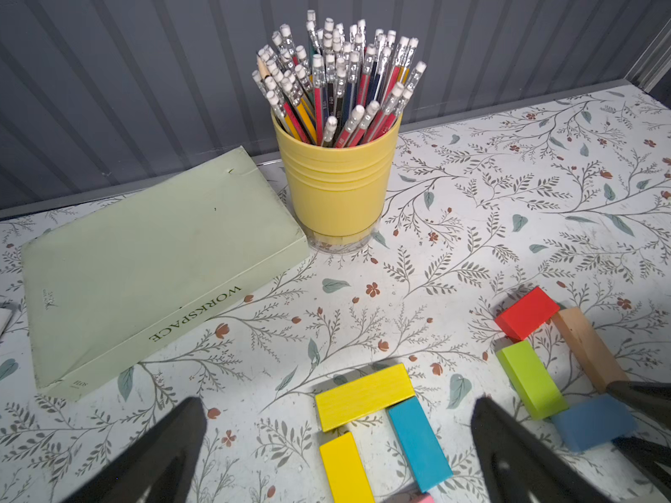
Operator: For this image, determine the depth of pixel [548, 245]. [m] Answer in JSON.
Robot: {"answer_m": 0.354}
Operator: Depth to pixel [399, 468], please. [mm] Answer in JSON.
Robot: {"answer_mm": 244}
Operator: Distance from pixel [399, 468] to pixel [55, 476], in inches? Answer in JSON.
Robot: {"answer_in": 11.7}
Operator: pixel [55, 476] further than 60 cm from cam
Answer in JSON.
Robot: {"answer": false}
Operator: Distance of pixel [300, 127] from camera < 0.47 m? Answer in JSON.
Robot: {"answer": true}
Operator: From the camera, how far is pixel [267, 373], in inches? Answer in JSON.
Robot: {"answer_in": 11.2}
